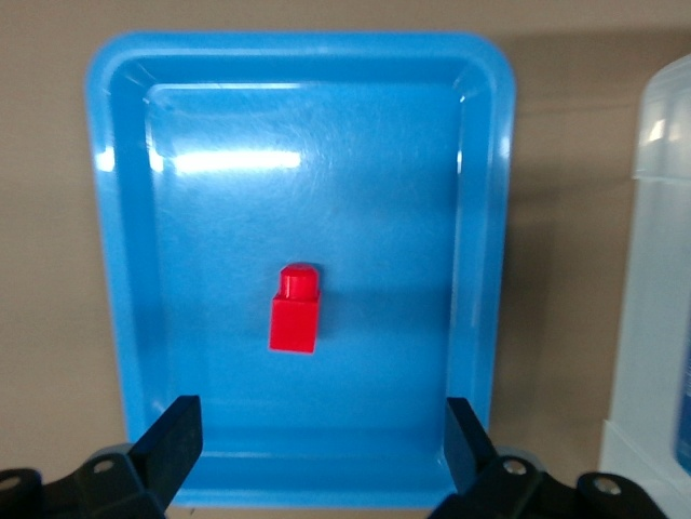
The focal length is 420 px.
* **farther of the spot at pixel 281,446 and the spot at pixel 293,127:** spot at pixel 281,446
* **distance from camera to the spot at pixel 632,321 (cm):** 30.6
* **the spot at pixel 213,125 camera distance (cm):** 28.3
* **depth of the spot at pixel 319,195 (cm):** 29.4
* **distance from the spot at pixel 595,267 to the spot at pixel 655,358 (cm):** 7.1
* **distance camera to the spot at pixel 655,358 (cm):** 27.9
